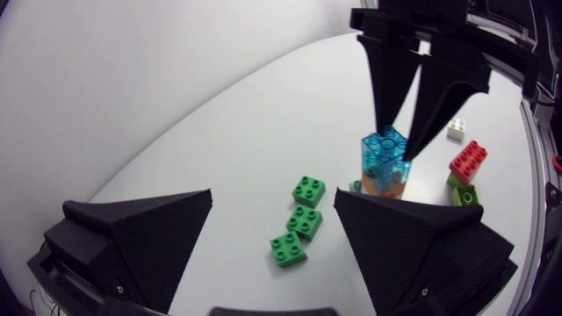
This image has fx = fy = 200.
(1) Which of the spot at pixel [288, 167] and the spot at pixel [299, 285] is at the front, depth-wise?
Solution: spot at pixel [299, 285]
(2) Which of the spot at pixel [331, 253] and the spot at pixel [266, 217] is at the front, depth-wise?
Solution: spot at pixel [331, 253]
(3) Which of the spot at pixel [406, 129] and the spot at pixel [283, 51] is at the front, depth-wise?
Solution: spot at pixel [406, 129]
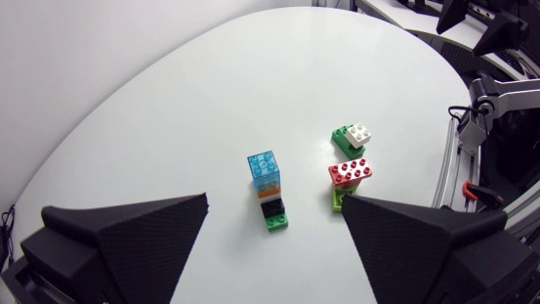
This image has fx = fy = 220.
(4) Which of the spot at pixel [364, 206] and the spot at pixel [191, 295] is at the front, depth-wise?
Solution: spot at pixel [364, 206]
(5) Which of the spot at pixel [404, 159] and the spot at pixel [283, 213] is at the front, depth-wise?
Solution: spot at pixel [283, 213]
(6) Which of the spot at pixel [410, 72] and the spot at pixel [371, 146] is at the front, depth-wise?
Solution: spot at pixel [371, 146]
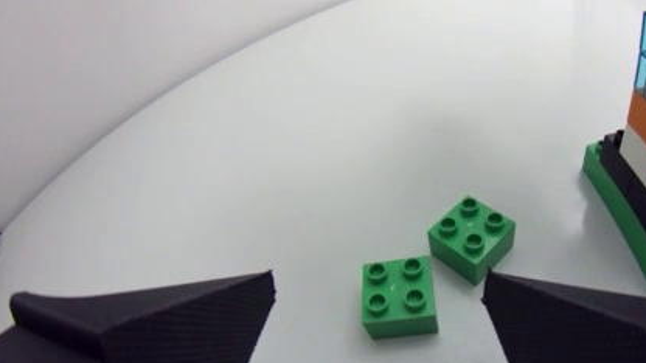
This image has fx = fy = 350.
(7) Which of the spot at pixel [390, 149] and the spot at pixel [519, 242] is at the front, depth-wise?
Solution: spot at pixel [519, 242]
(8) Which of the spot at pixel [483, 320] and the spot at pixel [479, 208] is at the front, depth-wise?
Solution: spot at pixel [483, 320]
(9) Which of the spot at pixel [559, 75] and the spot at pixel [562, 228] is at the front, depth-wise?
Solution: spot at pixel [562, 228]
